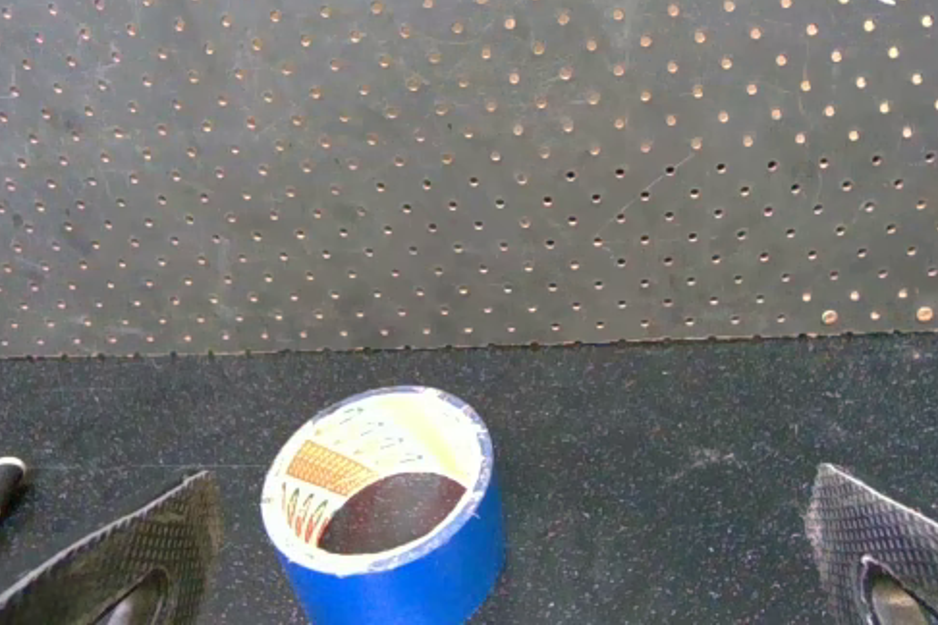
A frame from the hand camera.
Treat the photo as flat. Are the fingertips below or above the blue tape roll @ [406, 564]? above
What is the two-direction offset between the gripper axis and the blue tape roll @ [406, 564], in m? 0.036 m to the left and 0.101 m down
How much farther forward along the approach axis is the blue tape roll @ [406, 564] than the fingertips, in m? ~0.061 m
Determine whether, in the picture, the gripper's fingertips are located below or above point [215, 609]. above
